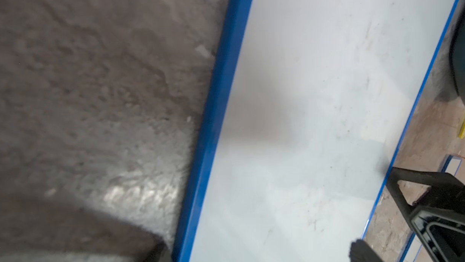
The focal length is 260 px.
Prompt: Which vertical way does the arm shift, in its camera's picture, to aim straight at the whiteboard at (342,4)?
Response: up

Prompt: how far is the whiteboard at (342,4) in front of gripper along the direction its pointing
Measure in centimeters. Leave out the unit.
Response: 5.4

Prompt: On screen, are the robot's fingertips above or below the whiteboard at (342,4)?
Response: below

